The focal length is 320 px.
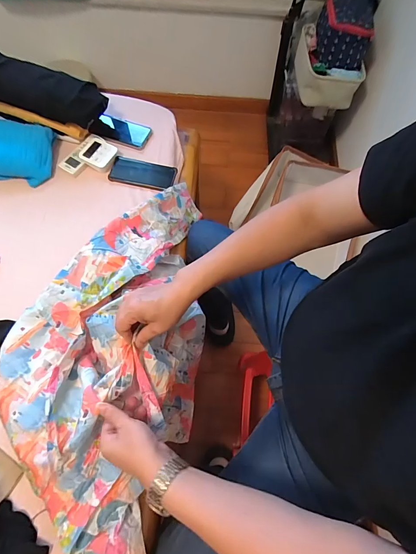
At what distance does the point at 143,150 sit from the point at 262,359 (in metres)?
0.66

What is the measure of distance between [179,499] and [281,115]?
1378mm

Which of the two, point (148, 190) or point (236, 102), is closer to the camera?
point (148, 190)

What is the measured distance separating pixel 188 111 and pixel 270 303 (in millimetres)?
1322

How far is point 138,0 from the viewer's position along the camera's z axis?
3.997 feet

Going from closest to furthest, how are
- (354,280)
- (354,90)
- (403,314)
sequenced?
(403,314) → (354,280) → (354,90)

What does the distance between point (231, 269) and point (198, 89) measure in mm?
1530

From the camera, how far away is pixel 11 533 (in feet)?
1.64

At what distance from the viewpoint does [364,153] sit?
1.41m

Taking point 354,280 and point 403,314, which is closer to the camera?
point 403,314

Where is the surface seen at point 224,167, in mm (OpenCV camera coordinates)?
(77, -506, 1453)

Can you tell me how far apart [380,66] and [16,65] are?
1.20 m

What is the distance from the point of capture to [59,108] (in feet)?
2.53

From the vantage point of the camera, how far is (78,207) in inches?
30.67

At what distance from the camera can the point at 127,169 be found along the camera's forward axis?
2.620ft

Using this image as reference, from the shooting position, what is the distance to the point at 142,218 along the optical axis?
0.71m

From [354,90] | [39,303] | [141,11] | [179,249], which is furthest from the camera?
[141,11]

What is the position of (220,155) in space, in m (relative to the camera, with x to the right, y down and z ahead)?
(0.062, -0.569, 1.477)

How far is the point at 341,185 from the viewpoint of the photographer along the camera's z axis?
396 millimetres

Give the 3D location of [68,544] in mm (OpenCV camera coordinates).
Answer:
(-210, 404, 476)

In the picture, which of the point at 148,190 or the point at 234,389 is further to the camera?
the point at 234,389

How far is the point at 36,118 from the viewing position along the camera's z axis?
0.80 meters

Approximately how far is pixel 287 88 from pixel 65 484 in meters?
1.43
